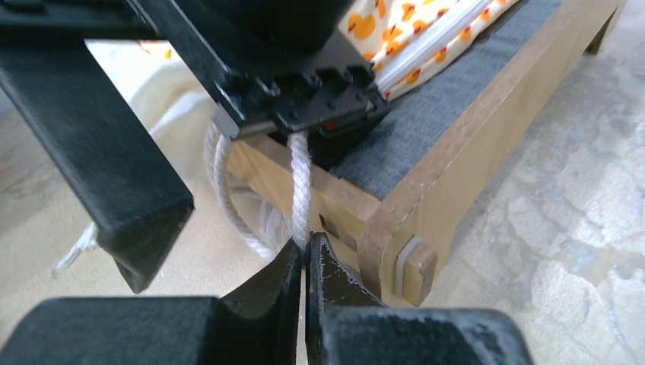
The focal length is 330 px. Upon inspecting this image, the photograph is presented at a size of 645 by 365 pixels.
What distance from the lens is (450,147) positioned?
11.3 cm

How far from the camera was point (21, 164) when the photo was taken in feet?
1.13

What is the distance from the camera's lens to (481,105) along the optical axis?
0.12 meters

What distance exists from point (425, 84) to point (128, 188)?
16.1 cm

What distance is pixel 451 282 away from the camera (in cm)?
19.4

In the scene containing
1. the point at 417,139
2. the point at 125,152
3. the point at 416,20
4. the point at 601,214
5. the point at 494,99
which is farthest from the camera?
the point at 601,214

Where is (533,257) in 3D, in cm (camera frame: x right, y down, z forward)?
(12.4, 4.3, 19.5)

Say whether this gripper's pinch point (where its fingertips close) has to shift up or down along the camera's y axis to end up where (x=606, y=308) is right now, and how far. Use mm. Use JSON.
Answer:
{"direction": "down", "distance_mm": 41}

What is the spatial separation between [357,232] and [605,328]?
0.15 metres

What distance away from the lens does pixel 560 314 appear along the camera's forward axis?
174 mm

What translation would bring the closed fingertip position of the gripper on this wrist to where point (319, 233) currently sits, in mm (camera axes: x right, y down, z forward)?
(4, -3, -7)

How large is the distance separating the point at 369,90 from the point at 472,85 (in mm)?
76

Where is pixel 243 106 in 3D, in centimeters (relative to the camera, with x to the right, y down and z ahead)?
(-2.1, -2.0, 8.3)

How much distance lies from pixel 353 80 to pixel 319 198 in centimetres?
4.8

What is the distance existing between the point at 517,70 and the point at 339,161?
0.09m

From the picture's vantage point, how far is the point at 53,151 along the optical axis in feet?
0.22

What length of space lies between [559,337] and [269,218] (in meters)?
0.19

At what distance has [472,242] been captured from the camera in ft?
0.68

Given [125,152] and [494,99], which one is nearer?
[125,152]

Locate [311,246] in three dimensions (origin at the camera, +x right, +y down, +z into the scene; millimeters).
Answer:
(-6, 24, 127)

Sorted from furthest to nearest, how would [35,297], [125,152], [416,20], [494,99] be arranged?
1. [35,297]
2. [416,20]
3. [494,99]
4. [125,152]

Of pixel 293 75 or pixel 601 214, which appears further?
pixel 601 214

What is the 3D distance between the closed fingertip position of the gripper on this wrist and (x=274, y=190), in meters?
0.03

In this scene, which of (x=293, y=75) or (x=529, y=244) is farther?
(x=529, y=244)

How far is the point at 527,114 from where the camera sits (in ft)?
0.55

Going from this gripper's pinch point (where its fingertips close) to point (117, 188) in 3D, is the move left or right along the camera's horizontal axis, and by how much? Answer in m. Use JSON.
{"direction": "left", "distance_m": 0.038}

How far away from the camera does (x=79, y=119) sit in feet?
0.24
